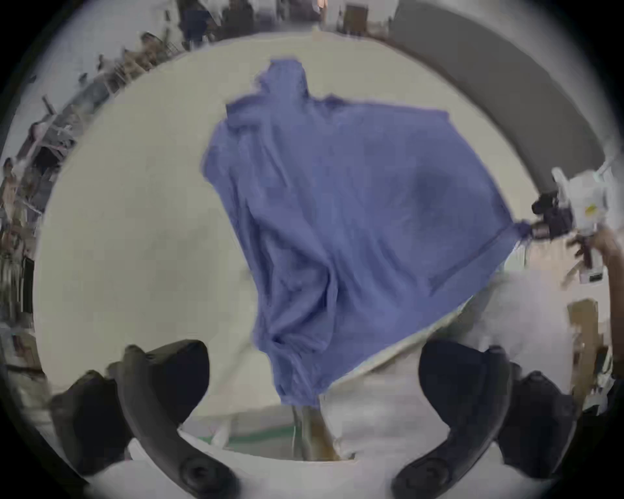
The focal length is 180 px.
The image puts the spot at (154,196) at a depth of 19.7 cm.
From where the picture was taken, the spot at (150,207) is about 19.5 cm away.
The distance from the camera to the spot at (186,130) is 22.3 cm.
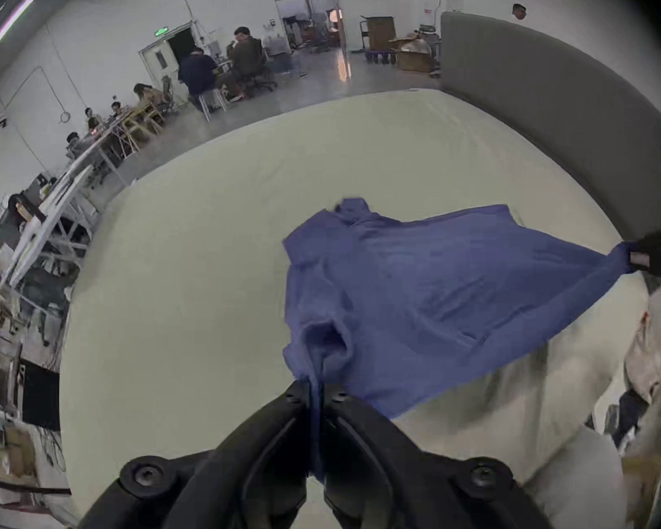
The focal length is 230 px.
The image puts the spot at (153,142) at a depth of 295.8 cm.
From where the picture was taken, the spot at (127,252) is about 58.2 cm away.
The distance from the camera to the spot at (503,273) is 33.4 cm.
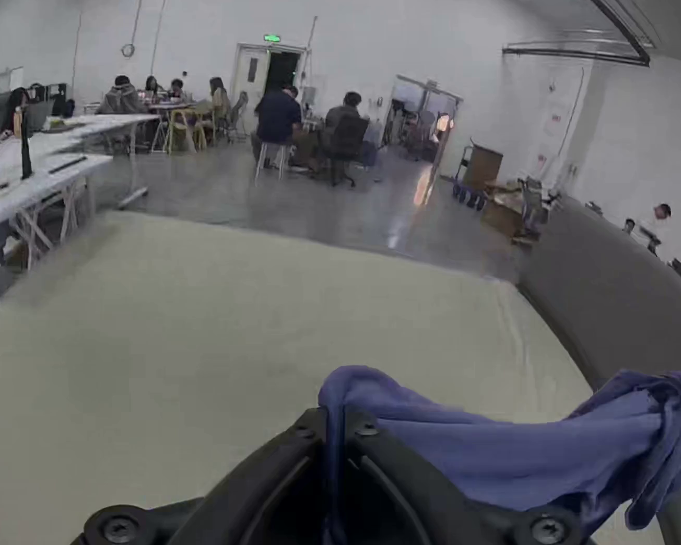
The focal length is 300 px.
The image puts the spot at (388,239) at a depth of 287.2 cm.
From where the picture was taken, the spot at (350,294) is about 95.4 cm away.
The distance from the camera to the spot at (504,187) is 431.2 cm.
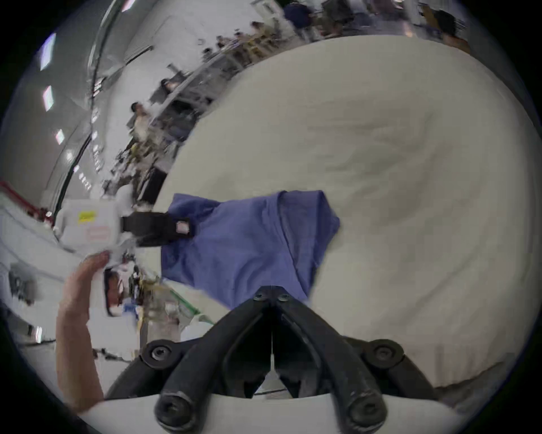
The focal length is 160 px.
The image puts the spot at (158,182) at a depth of 142.2 cm.
From where the picture was taken, the spot at (253,157) is about 37.1 cm away.
The distance from the camera to the spot at (249,109) is 50.3 cm.
